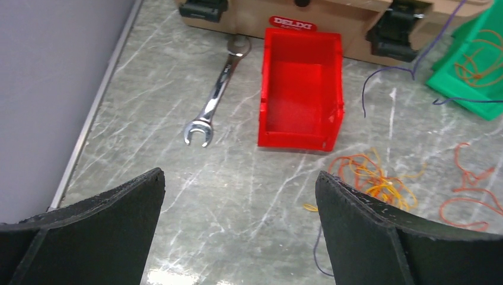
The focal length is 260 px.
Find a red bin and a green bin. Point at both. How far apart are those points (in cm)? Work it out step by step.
Red bin: at (301, 95), depth ≈ 45.7 cm
Green bin: at (474, 60), depth ≈ 47.3 cm
Difference across the image ≈ 33.6 cm
Depth difference = 47.3 - 45.7 = 1.6 cm
Straight-line distance = √(difference across the image² + depth difference²) = √(33.6² + 1.6²) = 33.6 cm
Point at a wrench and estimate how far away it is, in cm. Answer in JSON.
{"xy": [214, 101], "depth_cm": 44.8}
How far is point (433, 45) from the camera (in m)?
0.483
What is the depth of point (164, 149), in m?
0.430
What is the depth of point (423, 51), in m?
0.484
